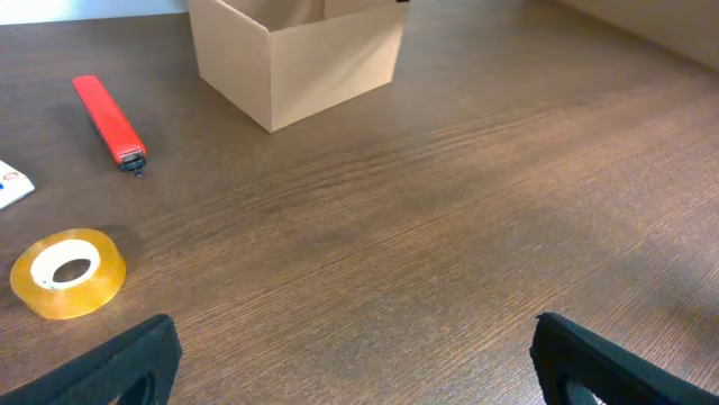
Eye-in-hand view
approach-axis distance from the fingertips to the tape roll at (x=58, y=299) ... 0.091 m
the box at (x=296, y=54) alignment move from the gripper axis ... left: 0.059 m, then up: 0.048 m
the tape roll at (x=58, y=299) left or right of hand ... left
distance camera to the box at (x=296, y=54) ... 0.337 m
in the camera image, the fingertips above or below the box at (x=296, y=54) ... below
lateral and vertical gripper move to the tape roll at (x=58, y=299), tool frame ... left: 0.173 m, then down: 0.069 m
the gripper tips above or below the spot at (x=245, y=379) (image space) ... above
